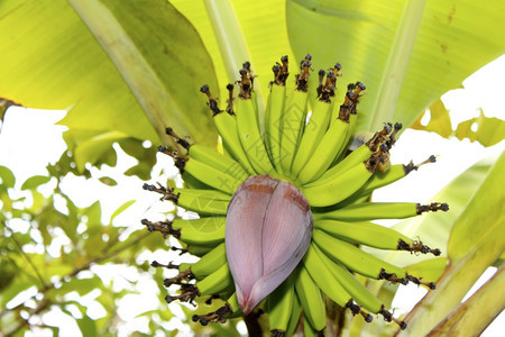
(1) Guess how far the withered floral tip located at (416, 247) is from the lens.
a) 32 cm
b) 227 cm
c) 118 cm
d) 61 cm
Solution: c)
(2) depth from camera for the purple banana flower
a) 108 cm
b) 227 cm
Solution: a)
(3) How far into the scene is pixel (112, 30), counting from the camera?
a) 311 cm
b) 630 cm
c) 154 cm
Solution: c)
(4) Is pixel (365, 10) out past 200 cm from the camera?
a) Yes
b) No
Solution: b)
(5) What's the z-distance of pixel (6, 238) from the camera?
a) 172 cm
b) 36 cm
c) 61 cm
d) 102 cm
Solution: a)
